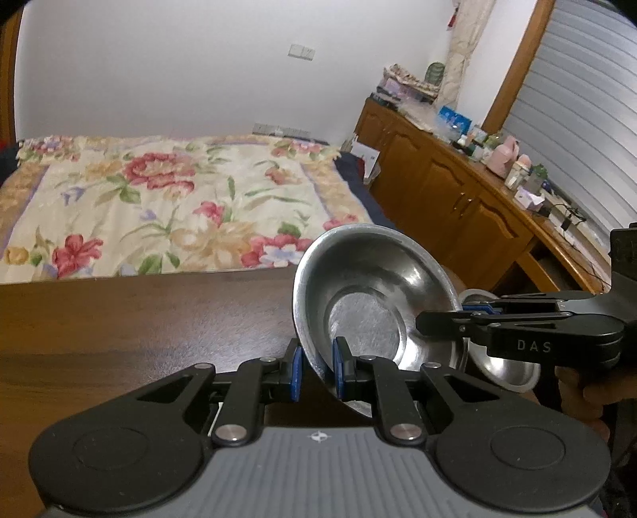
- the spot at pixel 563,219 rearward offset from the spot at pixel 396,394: 40.0in.
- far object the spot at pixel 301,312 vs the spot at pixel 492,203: The spot at pixel 492,203.
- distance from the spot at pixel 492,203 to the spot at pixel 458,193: 8.1in.
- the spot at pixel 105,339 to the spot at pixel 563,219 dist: 66.1in.
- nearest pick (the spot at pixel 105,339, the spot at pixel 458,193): The spot at pixel 105,339.
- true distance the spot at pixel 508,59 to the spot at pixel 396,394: 83.8in.
